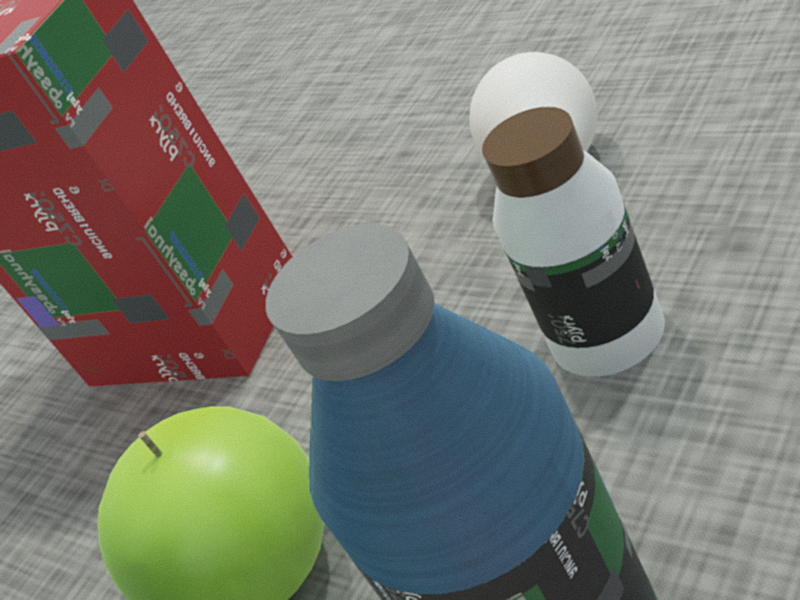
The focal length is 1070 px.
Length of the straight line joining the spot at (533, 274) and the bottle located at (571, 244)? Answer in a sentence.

Taking depth into account, the spot at (533, 274) and the bottle located at (571, 244) are 1.9 cm apart.

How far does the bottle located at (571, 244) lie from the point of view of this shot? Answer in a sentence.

The bottle located at (571, 244) is at a depth of 34.0 cm.

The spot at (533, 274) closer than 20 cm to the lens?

Nope

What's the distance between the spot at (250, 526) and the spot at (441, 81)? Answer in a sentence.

Going straight from the spot at (250, 526) to the spot at (441, 81) covers 32.6 cm.

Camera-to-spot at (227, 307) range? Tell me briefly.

The spot at (227, 307) sits 45.0 cm from the camera.

